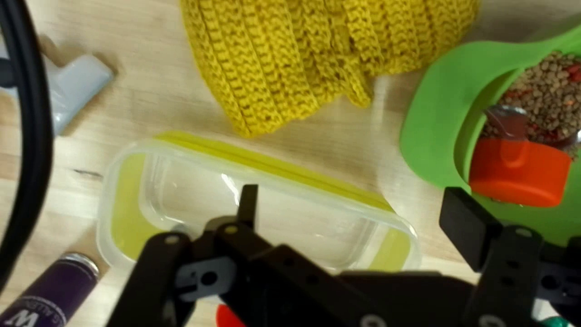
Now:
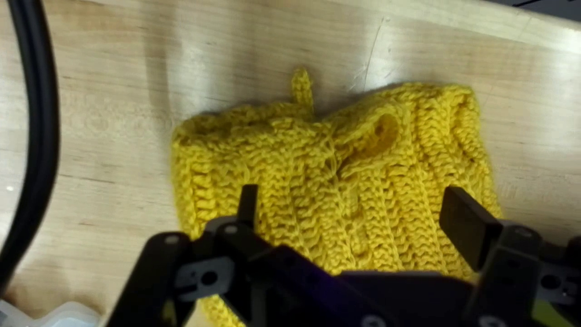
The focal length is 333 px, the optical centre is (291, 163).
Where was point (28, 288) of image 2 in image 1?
[56, 45]
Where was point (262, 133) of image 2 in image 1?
out of view
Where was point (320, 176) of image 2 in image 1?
out of view
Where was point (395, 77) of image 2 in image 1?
out of view
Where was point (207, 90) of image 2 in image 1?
out of view
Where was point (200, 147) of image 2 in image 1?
out of view
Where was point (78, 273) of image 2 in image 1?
[94, 34]
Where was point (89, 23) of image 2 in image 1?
out of view
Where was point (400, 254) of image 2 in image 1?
[373, 21]
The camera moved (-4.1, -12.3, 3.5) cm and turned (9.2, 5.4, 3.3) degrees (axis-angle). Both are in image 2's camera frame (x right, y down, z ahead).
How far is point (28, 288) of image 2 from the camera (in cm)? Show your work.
In image 1: (56, 45)
Lens distortion: small
With the camera's turn undone = (56, 45) rotated by (-9.2, -5.4, -3.3) degrees = (11, 111)
Shift in y = 111 - 288 = -177 px
Pixels from centre = 111 - 163 = -52 px
Depth = (focal length * move down - pixels from centre * move ahead) / shift = (333 * (-12.3) - (-52) * 3.5) / (-177) = (-4095.9 - (-182)) / (-177) = -3913.9 / (-177) = 22.1 cm
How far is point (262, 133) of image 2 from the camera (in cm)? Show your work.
In image 1: out of view, so can't triangulate
Depth by eye ≈ 17.6 cm
